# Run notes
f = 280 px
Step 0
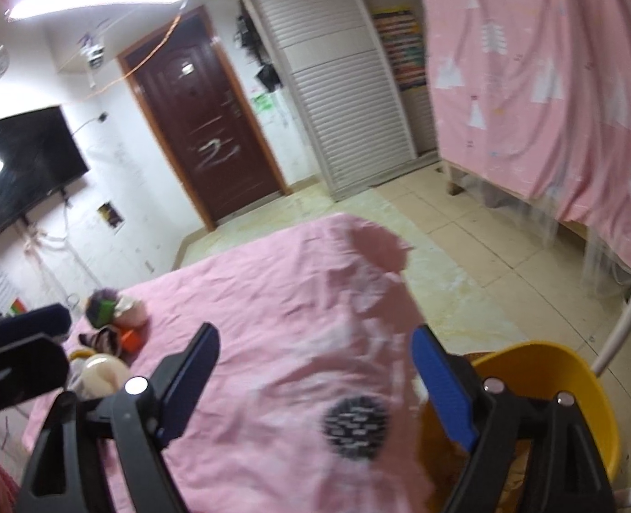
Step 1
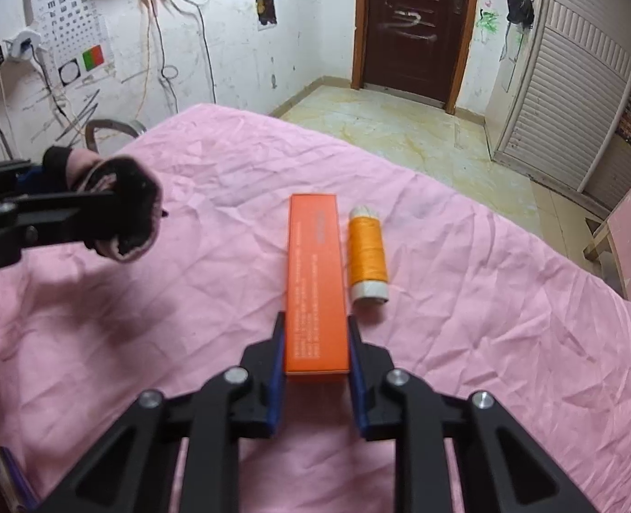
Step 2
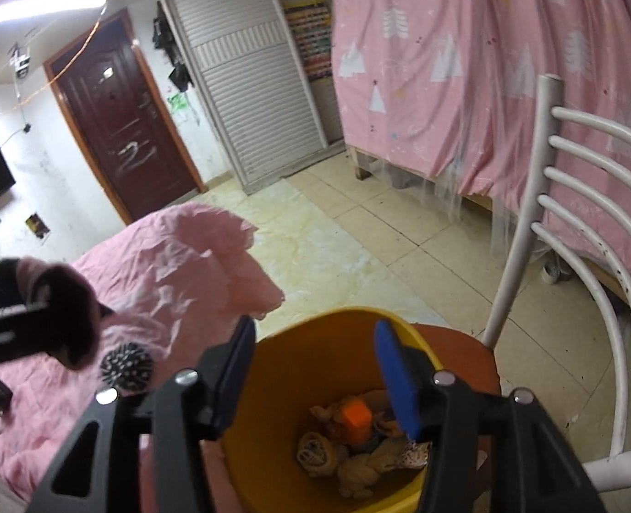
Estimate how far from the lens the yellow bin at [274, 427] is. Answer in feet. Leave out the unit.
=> 1.1
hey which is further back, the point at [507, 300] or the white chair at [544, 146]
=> point at [507, 300]
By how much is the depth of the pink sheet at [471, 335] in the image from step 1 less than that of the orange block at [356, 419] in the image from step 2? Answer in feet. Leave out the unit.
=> 0.7
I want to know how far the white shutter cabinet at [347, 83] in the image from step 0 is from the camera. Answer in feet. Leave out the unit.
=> 5.6
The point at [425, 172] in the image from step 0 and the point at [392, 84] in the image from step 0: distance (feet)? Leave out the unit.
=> 2.4
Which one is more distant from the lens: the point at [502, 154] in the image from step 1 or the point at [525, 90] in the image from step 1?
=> point at [502, 154] in the image from step 1
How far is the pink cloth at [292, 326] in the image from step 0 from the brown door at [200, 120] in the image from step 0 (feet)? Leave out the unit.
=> 8.4
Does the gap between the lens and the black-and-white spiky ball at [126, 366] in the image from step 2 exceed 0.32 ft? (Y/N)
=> Y
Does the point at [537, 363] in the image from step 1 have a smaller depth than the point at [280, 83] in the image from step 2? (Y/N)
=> Y
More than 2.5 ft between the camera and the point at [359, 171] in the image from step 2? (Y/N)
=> Y
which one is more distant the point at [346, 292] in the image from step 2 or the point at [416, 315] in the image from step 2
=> point at [346, 292] in the image from step 2
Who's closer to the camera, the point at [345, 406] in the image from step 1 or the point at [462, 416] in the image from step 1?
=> point at [462, 416] in the image from step 1
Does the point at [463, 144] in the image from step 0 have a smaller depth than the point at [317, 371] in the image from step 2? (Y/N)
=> N
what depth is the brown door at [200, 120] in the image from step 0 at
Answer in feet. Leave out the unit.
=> 7.2
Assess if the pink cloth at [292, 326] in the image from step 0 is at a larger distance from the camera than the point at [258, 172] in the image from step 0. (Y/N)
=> N
